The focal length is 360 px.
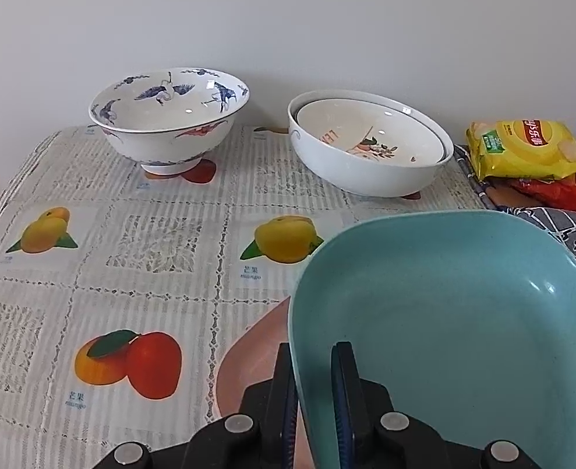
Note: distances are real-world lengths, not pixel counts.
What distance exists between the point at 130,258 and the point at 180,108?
232 millimetres

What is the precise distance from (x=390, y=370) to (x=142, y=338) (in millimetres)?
187

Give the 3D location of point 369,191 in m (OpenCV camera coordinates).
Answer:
(0.083, -0.045, 0.362)

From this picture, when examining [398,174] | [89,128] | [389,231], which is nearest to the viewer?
[389,231]

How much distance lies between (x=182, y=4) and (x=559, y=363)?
51.1 centimetres

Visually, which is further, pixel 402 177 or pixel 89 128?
pixel 89 128

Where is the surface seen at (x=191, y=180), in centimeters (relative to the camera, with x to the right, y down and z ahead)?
(-10.7, -6.0, 38.5)

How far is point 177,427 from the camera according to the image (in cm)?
19.8

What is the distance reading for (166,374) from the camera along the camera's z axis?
225 mm

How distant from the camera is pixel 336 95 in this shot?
1.494 ft

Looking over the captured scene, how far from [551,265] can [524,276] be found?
0.016 meters

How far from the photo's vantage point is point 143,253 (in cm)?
29.9

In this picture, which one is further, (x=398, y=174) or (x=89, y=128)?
(x=89, y=128)

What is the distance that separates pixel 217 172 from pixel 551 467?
0.394m

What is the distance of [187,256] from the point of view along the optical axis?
0.302 m

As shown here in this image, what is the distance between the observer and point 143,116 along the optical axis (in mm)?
414

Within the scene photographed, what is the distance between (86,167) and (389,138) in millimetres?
391

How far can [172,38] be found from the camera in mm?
409

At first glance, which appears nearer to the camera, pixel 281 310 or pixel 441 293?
pixel 441 293

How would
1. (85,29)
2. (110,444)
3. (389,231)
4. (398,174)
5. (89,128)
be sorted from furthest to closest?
(89,128), (85,29), (398,174), (110,444), (389,231)

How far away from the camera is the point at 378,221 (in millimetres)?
145

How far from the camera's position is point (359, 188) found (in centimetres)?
36.3

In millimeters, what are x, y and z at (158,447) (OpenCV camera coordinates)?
(-84, 131, 186)
